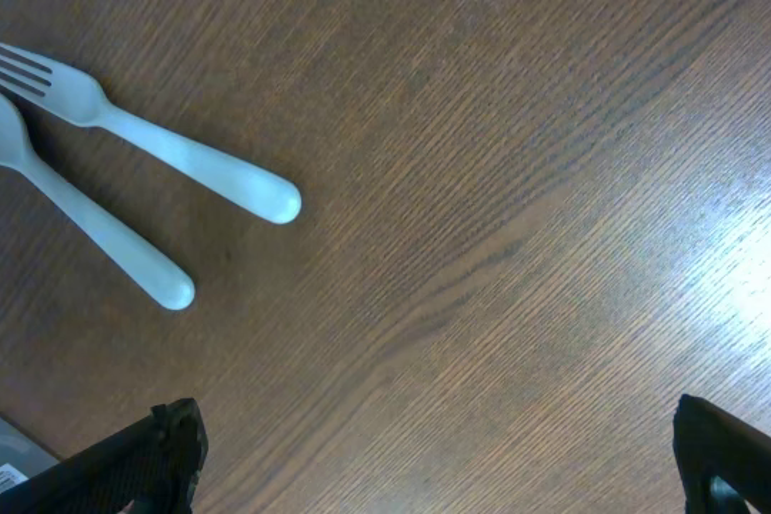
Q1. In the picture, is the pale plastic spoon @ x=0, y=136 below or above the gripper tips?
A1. above

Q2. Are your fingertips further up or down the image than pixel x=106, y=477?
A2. up

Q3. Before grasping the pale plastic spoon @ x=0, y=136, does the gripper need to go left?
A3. yes

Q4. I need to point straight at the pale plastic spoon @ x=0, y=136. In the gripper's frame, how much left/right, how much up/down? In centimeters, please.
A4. left: 21 cm; up: 3 cm

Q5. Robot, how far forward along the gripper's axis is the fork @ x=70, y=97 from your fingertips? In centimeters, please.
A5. 16 cm

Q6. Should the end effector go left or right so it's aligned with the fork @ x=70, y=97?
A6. left

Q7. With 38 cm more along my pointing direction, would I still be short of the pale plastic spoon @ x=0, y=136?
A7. no

